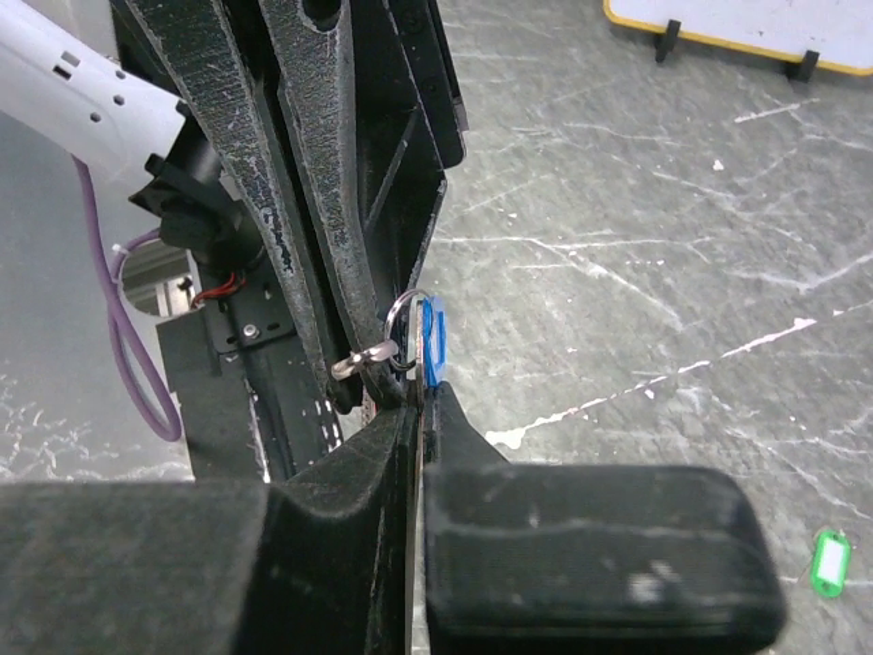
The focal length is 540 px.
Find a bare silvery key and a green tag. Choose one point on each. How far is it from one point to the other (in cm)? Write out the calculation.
Bare silvery key: at (358, 363), depth ≈ 11.2 cm
Green tag: at (828, 562), depth ≈ 40.3 cm
Difference in the image plane ≈ 35.4 cm
Depth difference = 40.3 - 11.2 = 29.1 cm
Straight-line distance = √(difference in the image plane² + depth difference²) = √(35.4² + 29.1²) = 45.8 cm
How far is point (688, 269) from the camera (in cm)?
49.8
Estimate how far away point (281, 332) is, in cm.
45.9
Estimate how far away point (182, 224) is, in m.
0.379
